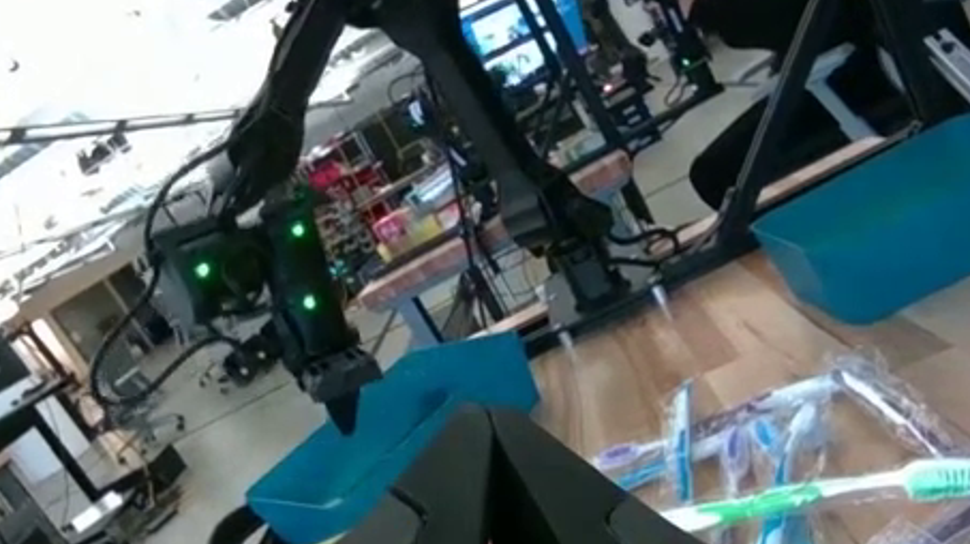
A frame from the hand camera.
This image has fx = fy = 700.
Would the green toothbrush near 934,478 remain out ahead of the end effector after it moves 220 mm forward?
No
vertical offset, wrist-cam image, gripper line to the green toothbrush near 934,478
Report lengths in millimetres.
Down 118 mm
